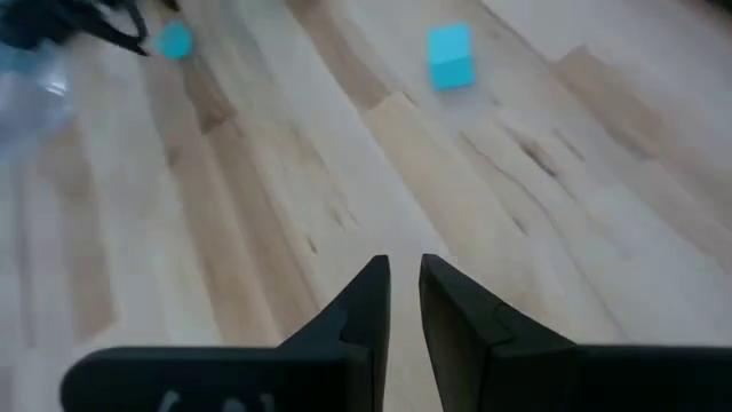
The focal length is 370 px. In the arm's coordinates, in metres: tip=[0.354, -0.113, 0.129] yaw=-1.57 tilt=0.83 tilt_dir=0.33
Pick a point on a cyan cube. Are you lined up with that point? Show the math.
Cyan cube: pixel (448, 39)
Spot straight below the gripper: (461, 325)
Gap right in the image ≈ 0.014 m (measured parallel to the ground, though from here the point appears left of the landing spot)
Gap up in the image ≈ 0.187 m
Image right, in the arm's axes = (cos(yaw), sin(yaw)) = (cos(-1.57), sin(-1.57)) = (0.001, -1.000)
Image up, in the arm's axes = (-sin(yaw), cos(yaw)) = (1.000, 0.001)
Move = gap right × image right + gap up × image up = 0.014 × (0.001, -1.000) + 0.187 × (1.000, 0.001) = (0.187, -0.014) m
Goal = tip + move = (0.354, -0.113) + (0.187, -0.014) = (0.541, -0.127) m
Distance to move = √(0.187² + (-0.014)²) = 0.188 m
Lined up (within 0.02 m)? 0.188 ≥ 0.02, so no
